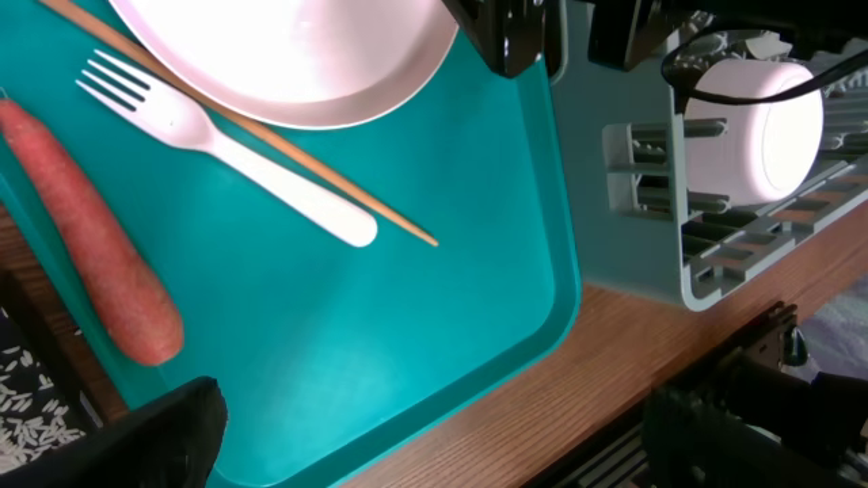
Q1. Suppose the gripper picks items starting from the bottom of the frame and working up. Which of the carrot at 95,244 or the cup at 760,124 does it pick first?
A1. the carrot

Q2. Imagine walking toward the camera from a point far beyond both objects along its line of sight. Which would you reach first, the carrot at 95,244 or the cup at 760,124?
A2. the cup

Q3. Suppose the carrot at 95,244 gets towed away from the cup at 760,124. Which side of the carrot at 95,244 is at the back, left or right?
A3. right

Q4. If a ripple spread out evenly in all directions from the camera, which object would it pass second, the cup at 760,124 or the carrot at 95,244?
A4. the cup

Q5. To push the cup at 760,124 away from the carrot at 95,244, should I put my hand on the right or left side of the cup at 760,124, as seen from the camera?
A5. left

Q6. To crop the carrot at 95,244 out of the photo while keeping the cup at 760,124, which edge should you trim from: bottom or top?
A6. bottom

